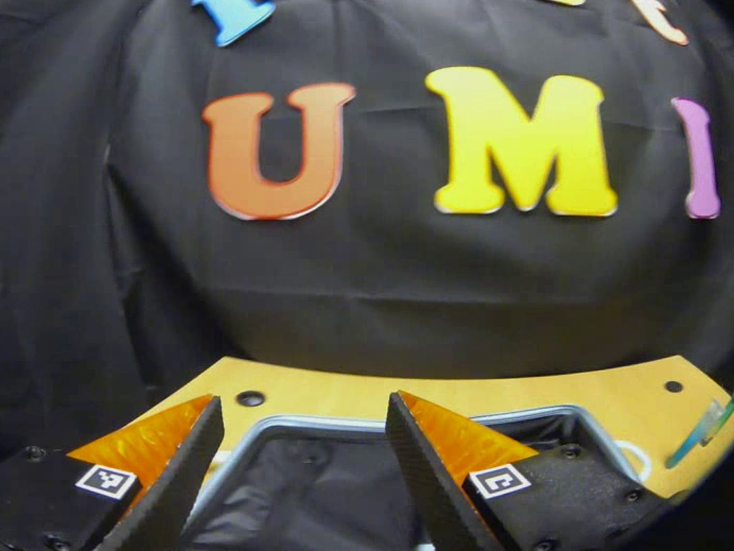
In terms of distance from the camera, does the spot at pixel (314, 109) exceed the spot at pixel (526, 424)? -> Yes.
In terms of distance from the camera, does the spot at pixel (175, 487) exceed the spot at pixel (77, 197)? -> No.
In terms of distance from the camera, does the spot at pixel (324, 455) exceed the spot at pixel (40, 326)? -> No.
